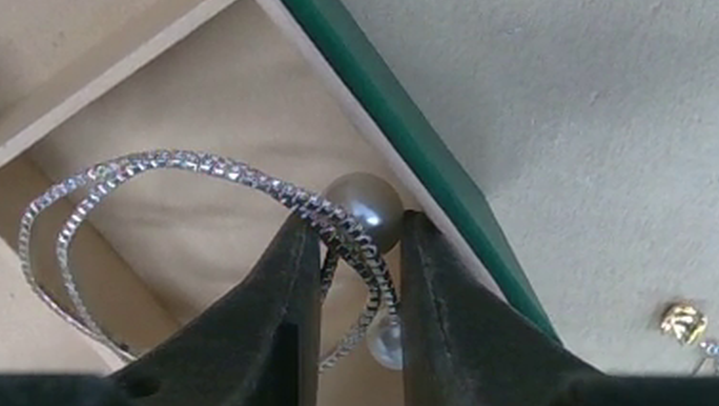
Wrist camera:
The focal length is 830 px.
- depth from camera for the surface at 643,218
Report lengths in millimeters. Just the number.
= 212
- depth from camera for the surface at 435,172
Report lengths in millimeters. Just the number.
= 135
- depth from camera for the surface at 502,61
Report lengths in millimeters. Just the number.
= 187
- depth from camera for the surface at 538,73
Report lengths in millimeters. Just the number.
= 189
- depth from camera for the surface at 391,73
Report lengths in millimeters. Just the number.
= 184
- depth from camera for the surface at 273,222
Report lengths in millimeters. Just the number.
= 189
